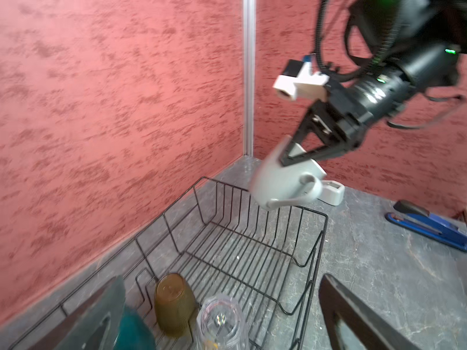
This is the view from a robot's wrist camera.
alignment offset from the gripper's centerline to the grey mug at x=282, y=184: right: 3 inches, down: 2 inches
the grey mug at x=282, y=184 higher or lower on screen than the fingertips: higher
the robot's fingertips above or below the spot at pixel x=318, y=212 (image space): below
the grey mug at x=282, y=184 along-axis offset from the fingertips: 7 inches
